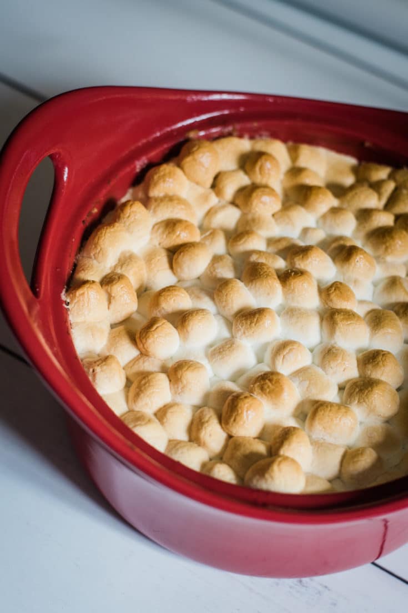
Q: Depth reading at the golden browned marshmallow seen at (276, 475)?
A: 336mm.
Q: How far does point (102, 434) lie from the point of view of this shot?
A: 318mm.
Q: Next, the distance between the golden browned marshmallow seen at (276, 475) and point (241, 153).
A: 159mm.
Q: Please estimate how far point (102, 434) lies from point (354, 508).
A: 81mm.
